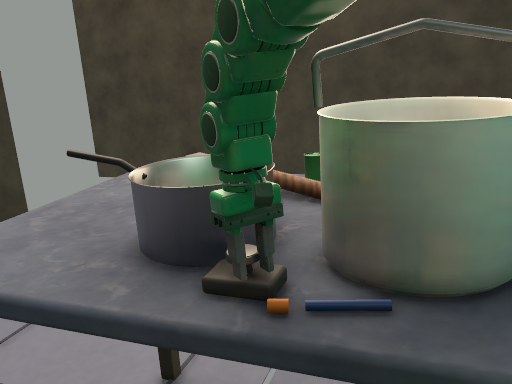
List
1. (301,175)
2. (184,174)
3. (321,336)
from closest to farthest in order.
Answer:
(321,336) < (184,174) < (301,175)

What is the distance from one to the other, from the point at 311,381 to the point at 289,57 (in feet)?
4.920

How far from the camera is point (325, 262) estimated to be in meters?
0.846

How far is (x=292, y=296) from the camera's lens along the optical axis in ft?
2.405

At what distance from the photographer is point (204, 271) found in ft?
2.758

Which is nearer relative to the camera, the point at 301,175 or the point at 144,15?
the point at 301,175

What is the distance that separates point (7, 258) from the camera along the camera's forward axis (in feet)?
3.145

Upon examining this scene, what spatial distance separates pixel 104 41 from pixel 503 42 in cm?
369.6

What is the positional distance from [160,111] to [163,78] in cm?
33.6

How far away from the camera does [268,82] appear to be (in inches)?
24.02

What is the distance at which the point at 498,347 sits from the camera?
1.896ft

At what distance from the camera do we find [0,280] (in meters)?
0.858

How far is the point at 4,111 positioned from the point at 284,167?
2.439 metres

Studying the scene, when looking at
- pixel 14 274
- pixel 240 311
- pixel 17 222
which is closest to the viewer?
pixel 240 311

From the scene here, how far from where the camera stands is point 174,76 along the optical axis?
475.2cm

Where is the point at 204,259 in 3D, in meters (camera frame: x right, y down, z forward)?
(-0.092, 0.120, 0.854)

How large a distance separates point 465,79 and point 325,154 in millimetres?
3534

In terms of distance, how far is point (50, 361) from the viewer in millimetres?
2016

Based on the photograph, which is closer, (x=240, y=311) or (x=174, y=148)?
(x=240, y=311)

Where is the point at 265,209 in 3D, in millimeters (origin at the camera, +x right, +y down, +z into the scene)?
(14, 25, 689)

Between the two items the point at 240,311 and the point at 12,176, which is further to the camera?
the point at 12,176

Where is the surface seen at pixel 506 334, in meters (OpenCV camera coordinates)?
(0.315, 0.179, 0.603)

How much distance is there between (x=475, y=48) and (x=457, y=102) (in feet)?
10.778
